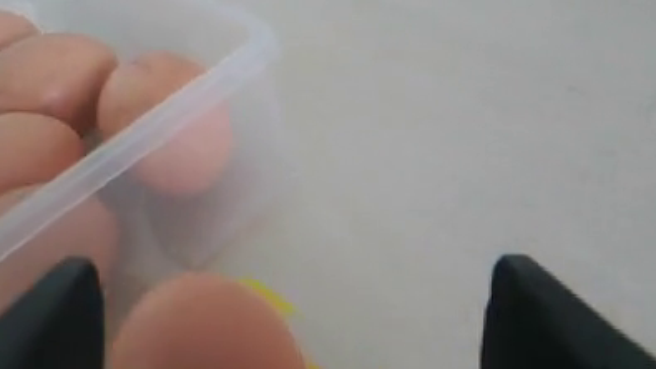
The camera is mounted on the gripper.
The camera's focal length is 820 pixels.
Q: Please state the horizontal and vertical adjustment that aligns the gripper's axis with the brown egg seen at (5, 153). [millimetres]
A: The gripper should go 89 mm to the left and 35 mm down.
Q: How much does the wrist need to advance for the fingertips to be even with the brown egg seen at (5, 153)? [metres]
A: 0.134 m or so.
